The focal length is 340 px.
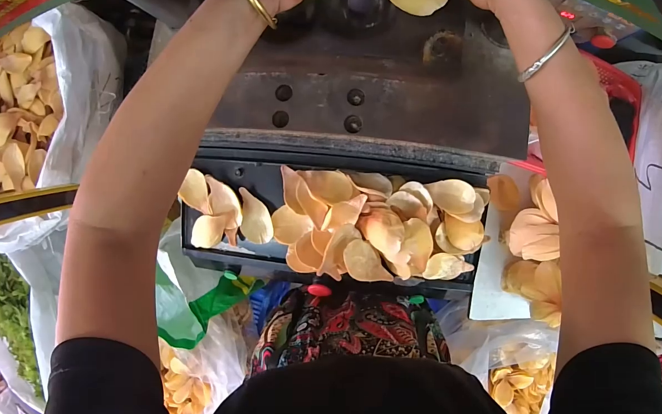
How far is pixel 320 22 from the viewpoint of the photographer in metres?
0.301

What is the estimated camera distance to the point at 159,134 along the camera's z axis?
0.678 ft

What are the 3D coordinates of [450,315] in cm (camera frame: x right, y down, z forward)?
(30.9, 28.1, 82.2)

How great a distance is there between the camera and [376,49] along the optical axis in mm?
294

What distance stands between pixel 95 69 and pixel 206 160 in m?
0.250

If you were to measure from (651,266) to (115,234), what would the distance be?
651 millimetres

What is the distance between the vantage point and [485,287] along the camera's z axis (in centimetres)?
55.4

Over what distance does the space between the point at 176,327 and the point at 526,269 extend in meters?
0.712

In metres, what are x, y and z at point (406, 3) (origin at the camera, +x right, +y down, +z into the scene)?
(0.063, -0.182, 0.261)

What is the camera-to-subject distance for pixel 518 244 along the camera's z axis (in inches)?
18.22

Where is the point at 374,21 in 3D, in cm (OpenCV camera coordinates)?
(4.1, -19.1, 31.5)

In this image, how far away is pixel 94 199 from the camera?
7.64 inches

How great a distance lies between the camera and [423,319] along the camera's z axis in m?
0.545

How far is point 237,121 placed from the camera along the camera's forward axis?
1.314 ft

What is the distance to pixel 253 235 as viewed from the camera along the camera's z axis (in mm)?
559
